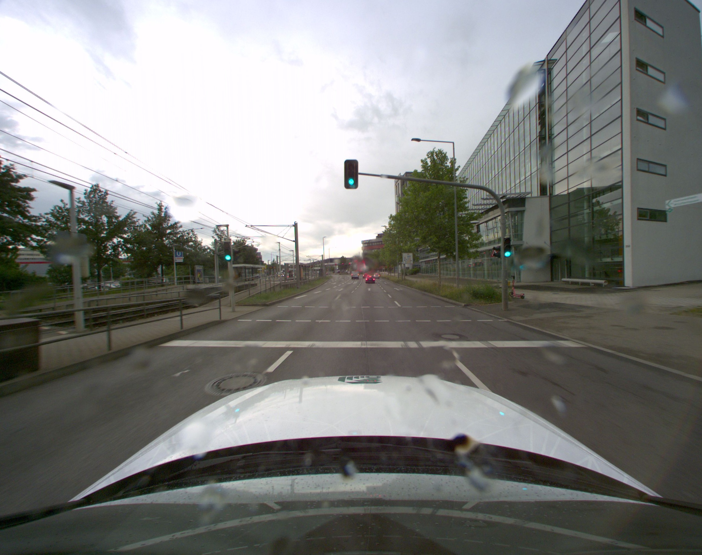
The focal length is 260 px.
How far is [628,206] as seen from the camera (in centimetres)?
1829

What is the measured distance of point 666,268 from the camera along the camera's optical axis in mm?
19867

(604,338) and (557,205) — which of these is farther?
(557,205)

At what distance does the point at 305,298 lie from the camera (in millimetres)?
18356

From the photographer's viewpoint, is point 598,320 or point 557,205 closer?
point 598,320

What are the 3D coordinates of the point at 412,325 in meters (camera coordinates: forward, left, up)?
(8.27, -1.80, -1.53)

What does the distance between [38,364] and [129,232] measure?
38.4 metres

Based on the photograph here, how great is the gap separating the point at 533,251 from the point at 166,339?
31.7m

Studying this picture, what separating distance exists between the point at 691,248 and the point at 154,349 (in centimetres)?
3573

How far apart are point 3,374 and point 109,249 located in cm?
3921

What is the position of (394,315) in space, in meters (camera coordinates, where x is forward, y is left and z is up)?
(10.56, -1.54, -1.55)

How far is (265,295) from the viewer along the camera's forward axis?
1719cm

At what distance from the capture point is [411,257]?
42809 mm

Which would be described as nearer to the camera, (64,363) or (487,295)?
(64,363)

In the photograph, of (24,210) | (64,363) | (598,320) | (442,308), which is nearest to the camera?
(64,363)

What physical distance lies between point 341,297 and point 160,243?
36444 mm

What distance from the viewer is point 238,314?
1067 centimetres

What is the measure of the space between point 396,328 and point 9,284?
4404 centimetres

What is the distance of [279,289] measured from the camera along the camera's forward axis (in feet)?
76.2

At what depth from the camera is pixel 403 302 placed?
50.7 ft

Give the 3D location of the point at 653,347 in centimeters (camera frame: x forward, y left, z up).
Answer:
(522, -590, -140)

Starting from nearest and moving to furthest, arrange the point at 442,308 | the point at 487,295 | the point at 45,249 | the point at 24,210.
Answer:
1. the point at 442,308
2. the point at 487,295
3. the point at 24,210
4. the point at 45,249

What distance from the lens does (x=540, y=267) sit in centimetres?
2755
